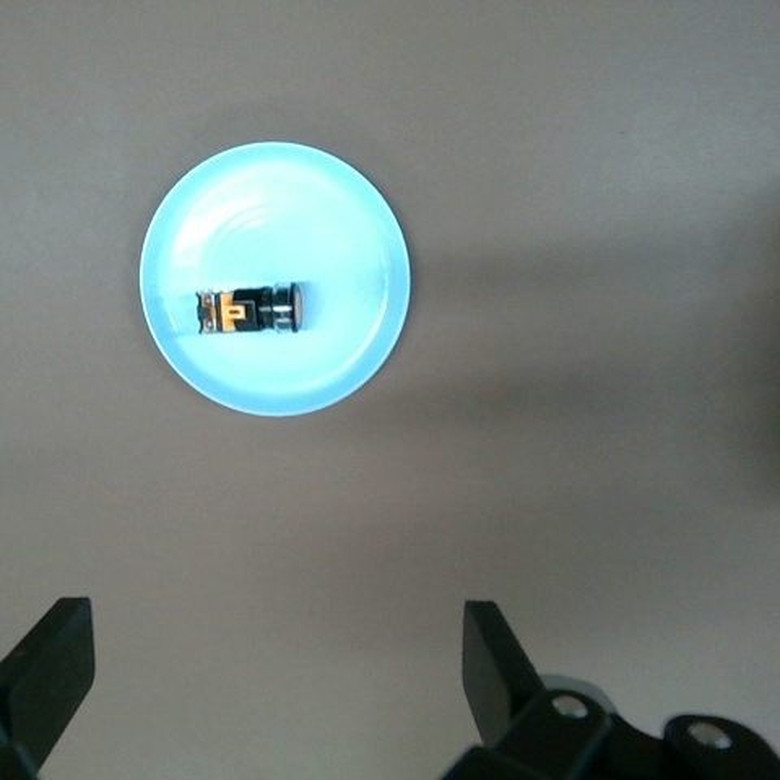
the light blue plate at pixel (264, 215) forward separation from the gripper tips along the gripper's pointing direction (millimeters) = 284
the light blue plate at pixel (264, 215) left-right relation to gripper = left
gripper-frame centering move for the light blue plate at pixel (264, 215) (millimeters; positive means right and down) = -27, -163
